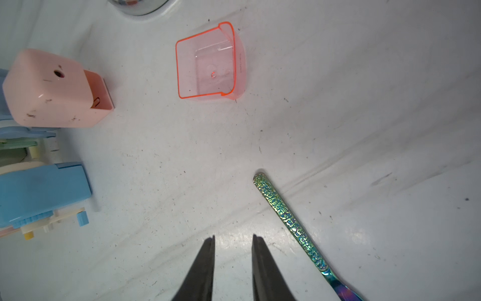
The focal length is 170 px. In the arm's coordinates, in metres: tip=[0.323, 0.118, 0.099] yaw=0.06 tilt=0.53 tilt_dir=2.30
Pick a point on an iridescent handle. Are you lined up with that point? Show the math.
Iridescent handle: at (263, 183)
Spot straight below the gripper: (262, 198)
Error right in the image: about 0.001 m
Error up in the image: about 0.016 m
Image right, in the arm's axes = (cos(yaw), sin(yaw)) = (cos(0.06), sin(0.06)) = (0.998, 0.060)
Image up, in the arm's axes = (-sin(yaw), cos(yaw)) = (-0.060, 0.998)
Move = error right * image right + error up * image up = 0.001 * (0.998, 0.060) + 0.016 * (-0.060, 0.998) = (0.000, 0.016) m
Target = tip + move = (0.323, 0.118) + (0.000, 0.016) = (0.323, 0.134) m
Distance to move = sqrt(0.000^2 + 0.016^2) = 0.016 m
Lined up (within 0.02 m)? 0.016 < 0.02, so yes
